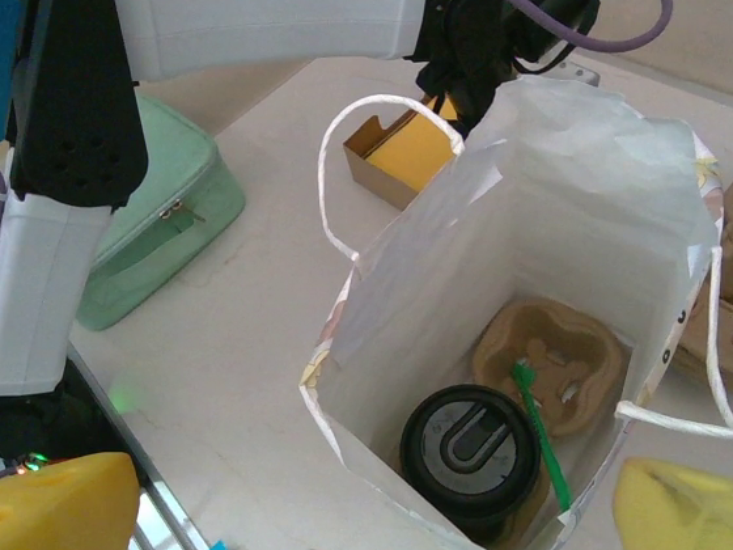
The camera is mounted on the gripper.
Prompt: I'm trying to figure out which is closer to the gripper's fingertips, the black round lid or the cardboard tray seen at (568,363). Which is it?
Response: The black round lid

Prompt: In the camera image, which side of the green stirrer is the hand on: right or left?
Response: Left

Prompt: i'm wondering: would 8 centimetres forward take the fingertips past the green stirrer? (yes/no)
Response: No

